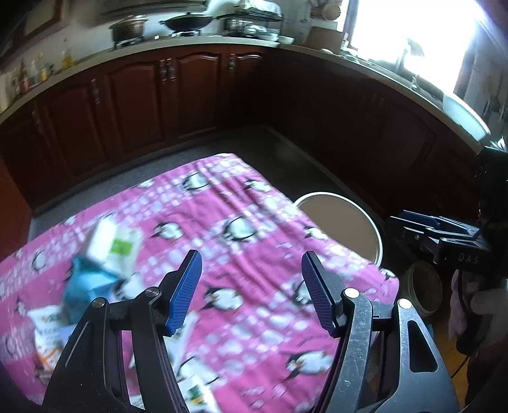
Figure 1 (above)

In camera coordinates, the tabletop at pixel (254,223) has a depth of 12.6 inches.
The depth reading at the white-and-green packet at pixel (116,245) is 9.3 inches.
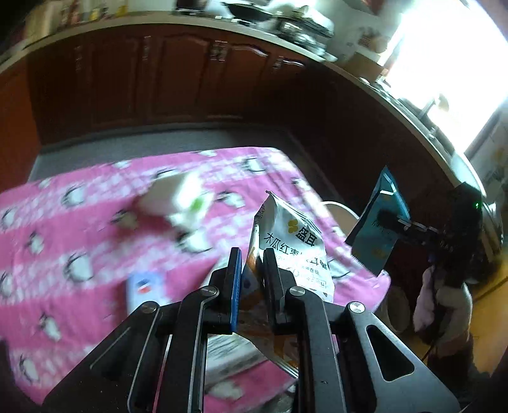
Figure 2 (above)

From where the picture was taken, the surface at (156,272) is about 9.6 inches away.
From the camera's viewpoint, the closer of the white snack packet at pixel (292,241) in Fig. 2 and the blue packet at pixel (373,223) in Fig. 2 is the white snack packet.
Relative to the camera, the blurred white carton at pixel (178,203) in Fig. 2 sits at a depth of 9.7 inches.
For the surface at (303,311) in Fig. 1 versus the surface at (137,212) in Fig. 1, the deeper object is the surface at (137,212) in Fig. 1.
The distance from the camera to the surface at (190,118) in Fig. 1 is 46.1 inches.
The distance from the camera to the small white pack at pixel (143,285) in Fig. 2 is 8.2 inches.
